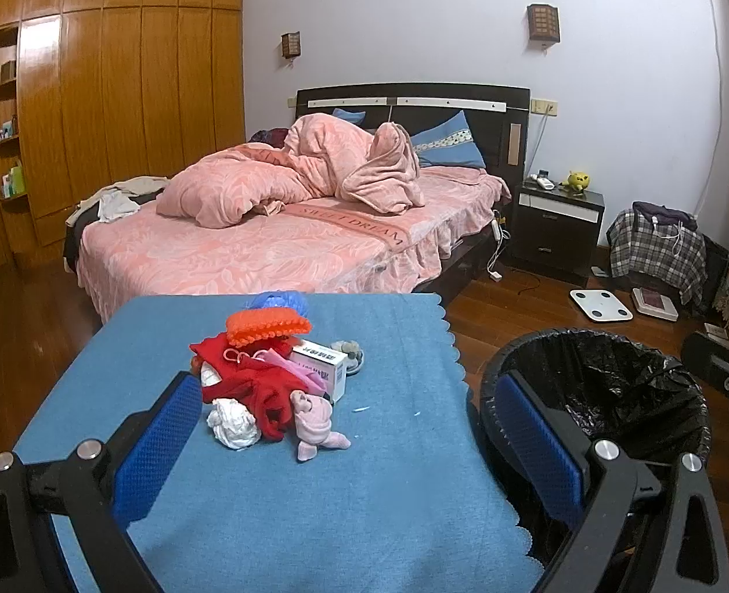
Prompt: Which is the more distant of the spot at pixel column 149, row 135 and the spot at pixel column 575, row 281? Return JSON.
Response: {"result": "spot at pixel column 149, row 135"}

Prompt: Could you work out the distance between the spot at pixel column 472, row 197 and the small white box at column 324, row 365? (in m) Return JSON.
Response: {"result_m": 1.45}

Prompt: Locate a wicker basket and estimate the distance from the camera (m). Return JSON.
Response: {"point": null, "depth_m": null}

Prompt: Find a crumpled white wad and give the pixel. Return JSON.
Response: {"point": [234, 426]}

